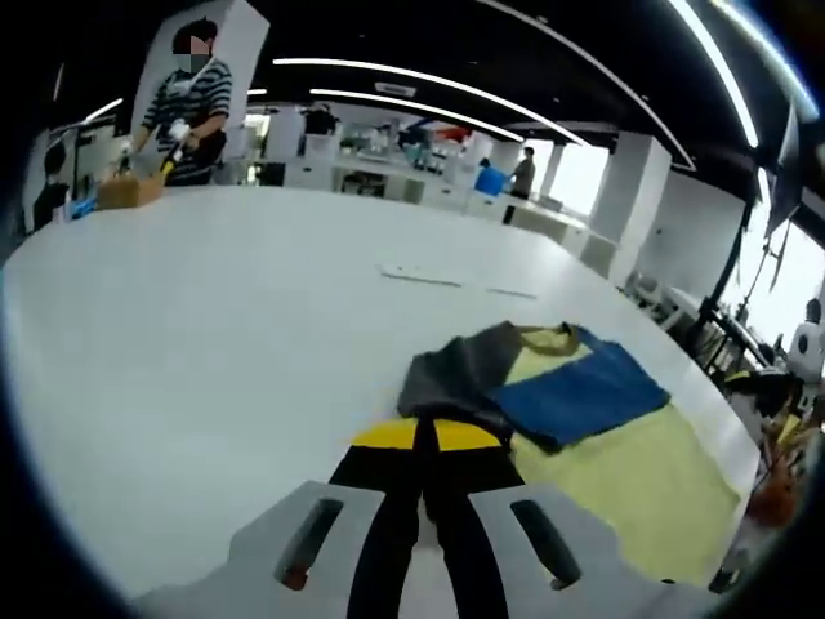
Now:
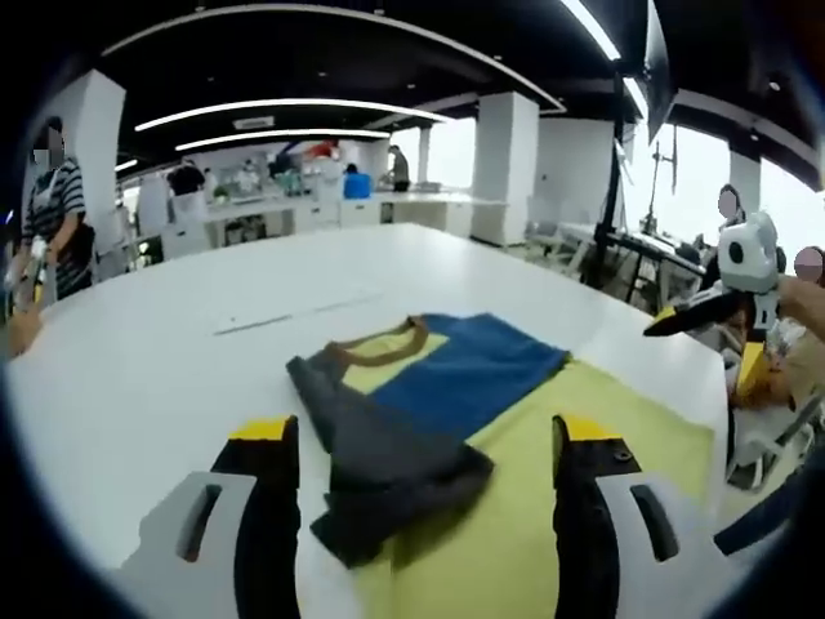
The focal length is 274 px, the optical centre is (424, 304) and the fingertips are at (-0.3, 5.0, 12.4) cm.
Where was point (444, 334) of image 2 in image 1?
[589, 347]
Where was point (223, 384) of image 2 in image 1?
[397, 326]
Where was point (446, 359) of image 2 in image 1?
[590, 368]
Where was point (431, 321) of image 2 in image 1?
[579, 333]
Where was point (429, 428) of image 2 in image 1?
[567, 419]
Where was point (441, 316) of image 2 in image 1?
[586, 332]
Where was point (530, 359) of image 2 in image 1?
[644, 391]
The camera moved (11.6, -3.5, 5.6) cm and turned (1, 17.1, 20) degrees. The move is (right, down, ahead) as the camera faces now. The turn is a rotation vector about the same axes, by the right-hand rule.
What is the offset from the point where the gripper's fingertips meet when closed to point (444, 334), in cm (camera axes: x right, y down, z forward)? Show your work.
Match in image 1: (589, 347)
Lens distortion: too large to triangulate
Depth by eye ≈ 35.1 cm
Right of the camera = (x - centre x) · depth / focal length = (444 - 424) · 35.1 / 274 = 2.6 cm
Down from the camera = (y - centre y) · depth / focal length = (334 - 304) · 35.1 / 274 = 3.8 cm
Offset = (right, down, depth) - fingertips = (2.6, 3.8, 35.1) - (-0.3, 5.0, 12.4) = (2.9, -1.2, 22.7) cm
Would closing now pinch that exact spot? no
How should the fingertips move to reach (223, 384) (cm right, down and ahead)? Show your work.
Match in image 1: (397, 326)
Lens distortion: too large to triangulate
Depth by eye ≈ 23.3 cm
Right of the camera ≈ -22.2 cm
Down from the camera ≈ 8.9 cm
Offset = (right, down, depth) - fingertips = (-22.2, 8.9, 23.3) - (-0.3, 5.0, 12.4) = (-21.9, 3.9, 10.9) cm
Would closing now pinch that exact spot? no
